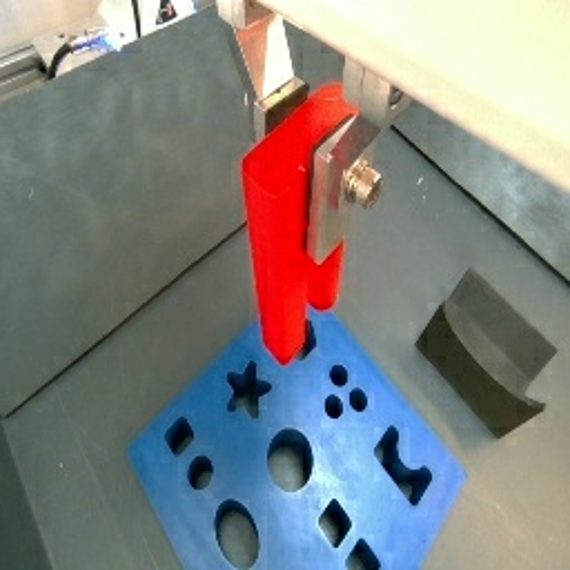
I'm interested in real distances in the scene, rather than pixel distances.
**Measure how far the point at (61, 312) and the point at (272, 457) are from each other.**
About 26.2 cm

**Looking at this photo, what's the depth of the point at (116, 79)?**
About 38.5 cm

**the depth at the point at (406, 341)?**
About 44.1 cm

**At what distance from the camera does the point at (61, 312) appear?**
About 38.4 cm

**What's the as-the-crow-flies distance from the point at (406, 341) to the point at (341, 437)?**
About 15.6 cm

